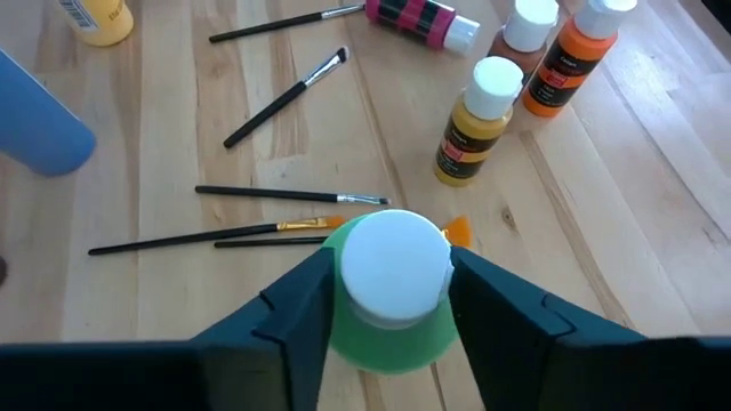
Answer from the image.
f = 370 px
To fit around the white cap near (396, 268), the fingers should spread 0.029 metres.
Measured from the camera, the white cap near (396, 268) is 0.097 metres away.
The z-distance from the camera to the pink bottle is 0.311 metres.
